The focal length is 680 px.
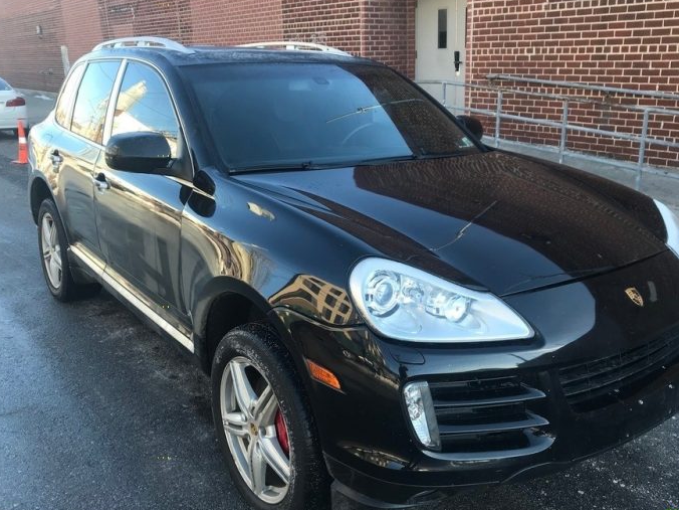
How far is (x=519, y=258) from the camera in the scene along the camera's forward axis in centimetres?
233

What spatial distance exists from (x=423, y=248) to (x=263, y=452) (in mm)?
1014

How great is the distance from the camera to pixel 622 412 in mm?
2236

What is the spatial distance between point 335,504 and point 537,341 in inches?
35.5

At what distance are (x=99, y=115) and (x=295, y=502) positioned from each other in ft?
9.38

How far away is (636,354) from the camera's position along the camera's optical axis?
91.0 inches

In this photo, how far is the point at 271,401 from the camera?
8.38 ft

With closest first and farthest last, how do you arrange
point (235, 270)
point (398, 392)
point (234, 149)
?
1. point (398, 392)
2. point (235, 270)
3. point (234, 149)

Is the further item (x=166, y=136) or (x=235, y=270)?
(x=166, y=136)

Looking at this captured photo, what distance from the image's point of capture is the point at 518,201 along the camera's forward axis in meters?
2.82

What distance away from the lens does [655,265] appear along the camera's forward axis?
2.54m

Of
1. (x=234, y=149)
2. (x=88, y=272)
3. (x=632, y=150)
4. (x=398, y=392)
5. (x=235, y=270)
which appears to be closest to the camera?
(x=398, y=392)

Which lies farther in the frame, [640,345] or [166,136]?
[166,136]

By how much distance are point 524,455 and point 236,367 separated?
1.17m

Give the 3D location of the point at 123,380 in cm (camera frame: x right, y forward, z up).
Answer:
(-124, 395, -72)

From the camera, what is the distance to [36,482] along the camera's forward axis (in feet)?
9.86

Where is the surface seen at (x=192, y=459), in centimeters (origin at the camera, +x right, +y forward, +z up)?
(-68, 315, -94)

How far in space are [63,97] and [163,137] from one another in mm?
2322

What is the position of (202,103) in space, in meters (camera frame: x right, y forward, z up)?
(-0.66, 3.30, 0.73)

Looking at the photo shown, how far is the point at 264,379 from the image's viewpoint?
2636 mm

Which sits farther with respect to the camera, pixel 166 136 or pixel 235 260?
pixel 166 136

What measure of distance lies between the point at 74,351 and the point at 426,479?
2982mm

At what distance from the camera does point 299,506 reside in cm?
244
